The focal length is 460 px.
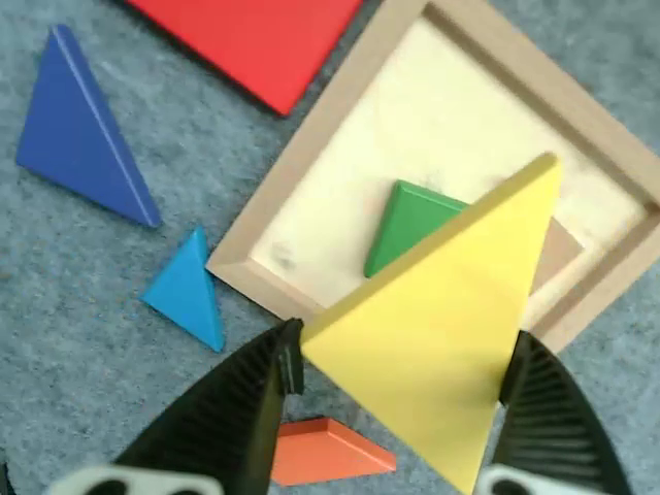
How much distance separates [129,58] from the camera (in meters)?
0.147

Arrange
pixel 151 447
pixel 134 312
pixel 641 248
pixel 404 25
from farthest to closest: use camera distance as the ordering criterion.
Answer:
pixel 134 312 > pixel 641 248 > pixel 404 25 > pixel 151 447

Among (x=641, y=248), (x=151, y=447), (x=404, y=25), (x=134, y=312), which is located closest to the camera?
(x=151, y=447)

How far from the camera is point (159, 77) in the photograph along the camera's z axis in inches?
5.85

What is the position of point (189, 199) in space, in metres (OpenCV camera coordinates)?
(-0.053, -0.017, 0.163)

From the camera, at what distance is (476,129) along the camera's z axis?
15.1cm

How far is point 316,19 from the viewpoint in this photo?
13.5 centimetres

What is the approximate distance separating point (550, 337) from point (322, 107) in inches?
4.50

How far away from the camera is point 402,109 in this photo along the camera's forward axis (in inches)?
5.86

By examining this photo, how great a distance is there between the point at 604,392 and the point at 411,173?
0.398 ft

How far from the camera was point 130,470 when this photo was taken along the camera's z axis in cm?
7.3

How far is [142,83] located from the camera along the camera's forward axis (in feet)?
0.489

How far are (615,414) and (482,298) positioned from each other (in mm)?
135

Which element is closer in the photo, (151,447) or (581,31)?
(151,447)

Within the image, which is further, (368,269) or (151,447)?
(368,269)

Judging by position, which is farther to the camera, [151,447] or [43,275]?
[43,275]

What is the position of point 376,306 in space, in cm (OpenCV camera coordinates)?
(0.8, 1.3, 10.2)

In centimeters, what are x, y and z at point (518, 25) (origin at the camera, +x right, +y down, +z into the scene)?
(5.4, -6.8, 14.2)

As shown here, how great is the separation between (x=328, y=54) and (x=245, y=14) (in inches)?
1.02

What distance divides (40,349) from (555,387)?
7.32 inches

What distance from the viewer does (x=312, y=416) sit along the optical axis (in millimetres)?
195

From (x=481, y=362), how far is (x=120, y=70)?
5.41 inches

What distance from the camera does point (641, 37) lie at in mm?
142
